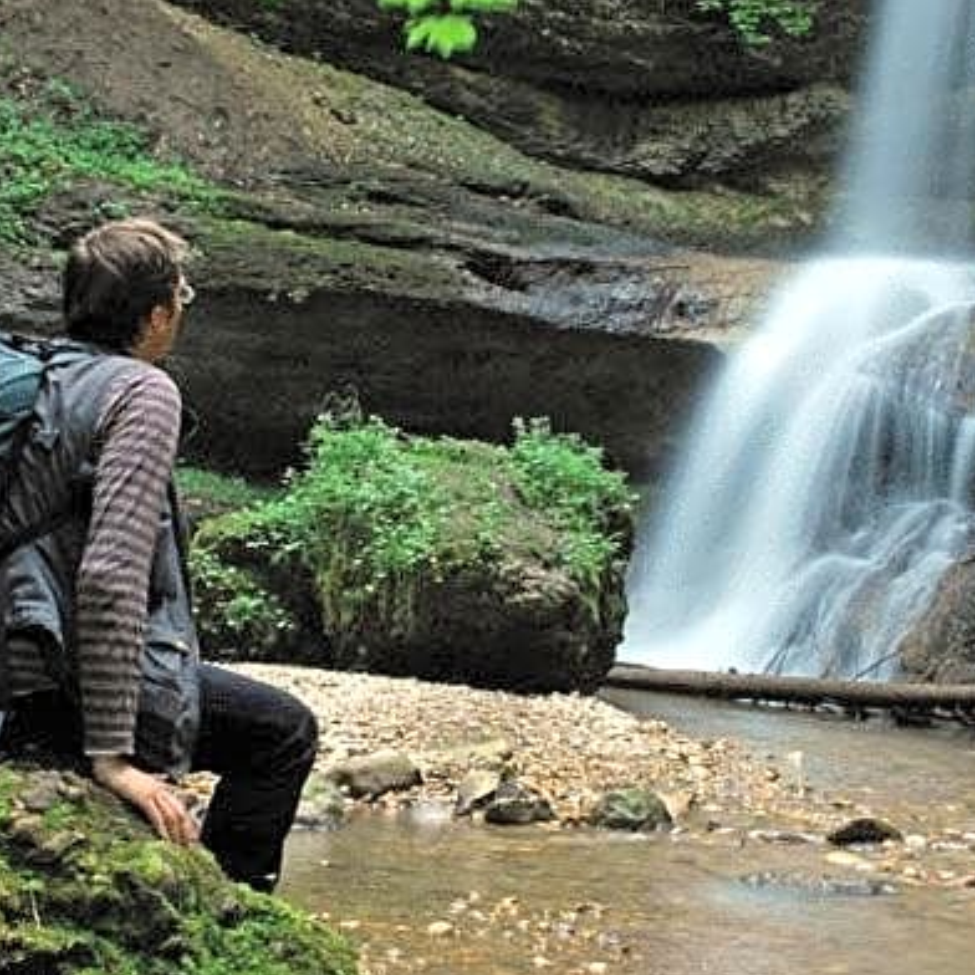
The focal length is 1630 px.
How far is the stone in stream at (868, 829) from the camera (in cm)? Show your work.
Opposite edges: (825, 835), (898, 829)
True size ≈ 25.6 cm
Size in the image = √((898 - 825)² + (835 - 829)²) = 73 px
Depth = focal length × true size / size in the image = 1630 × 25.6 / 73 = 571.6 cm
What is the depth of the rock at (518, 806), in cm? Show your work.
Opposite edges: (482, 812), (554, 812)
True size ≈ 26.1 cm
Size in the image = 554 - 482 = 72 px
Depth = focal length × true size / size in the image = 1630 × 26.1 / 72 = 590.9 cm
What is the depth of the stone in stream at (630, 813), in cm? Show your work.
Opposite edges: (587, 818), (674, 818)
True size ≈ 31.2 cm
Size in the image = 674 - 587 = 87 px
Depth = focal length × true size / size in the image = 1630 × 31.2 / 87 = 584.6 cm
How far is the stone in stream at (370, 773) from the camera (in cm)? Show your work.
Opposite edges: (335, 784), (419, 765)
True size ≈ 33.1 cm
Size in the image = √((419 - 335)² + (784 - 765)²) = 86 px
Depth = focal length × true size / size in the image = 1630 × 33.1 / 86 = 627.4 cm
